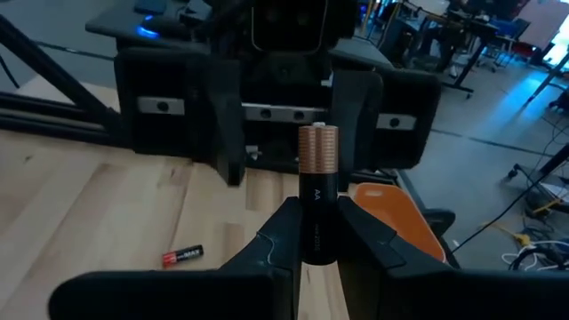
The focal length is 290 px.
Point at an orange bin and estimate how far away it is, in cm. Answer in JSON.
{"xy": [382, 199], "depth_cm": 51.1}
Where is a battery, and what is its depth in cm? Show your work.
Pixel: (192, 252)
Edge pixels: (163, 260), (203, 249)
Size in pixels = √((203 − 163)² + (260 − 249)²) = 41 px
Physical size ≈ 4.8 cm
Depth = focal length × physical size / size in pixels = 290 × 4.8 / 41 = 34.0 cm
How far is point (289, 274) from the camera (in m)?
0.059
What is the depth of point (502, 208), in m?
2.204
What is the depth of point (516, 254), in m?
1.828
